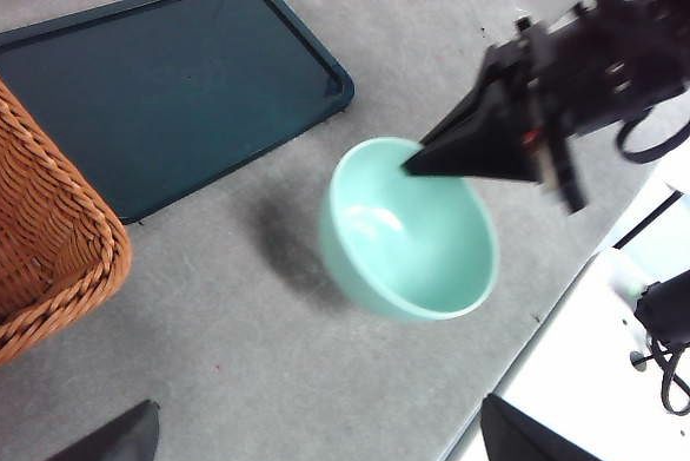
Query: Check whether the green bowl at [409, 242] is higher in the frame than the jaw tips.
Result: Yes.
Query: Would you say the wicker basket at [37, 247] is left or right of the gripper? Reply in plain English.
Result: The wicker basket lies to the gripper's left.
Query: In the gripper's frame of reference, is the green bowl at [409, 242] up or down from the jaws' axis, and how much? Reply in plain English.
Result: The TCP, moving up or down in the tool frame to center on the green bowl at [409, 242], needs to go 1.5 inches down.
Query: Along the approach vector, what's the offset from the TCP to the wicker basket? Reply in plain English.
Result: The axial distance from the jaws to the wicker basket is 7.6 inches.
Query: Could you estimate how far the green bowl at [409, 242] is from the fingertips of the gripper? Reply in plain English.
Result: The distance separating the green bowl from the fingertips is 11.2 inches.
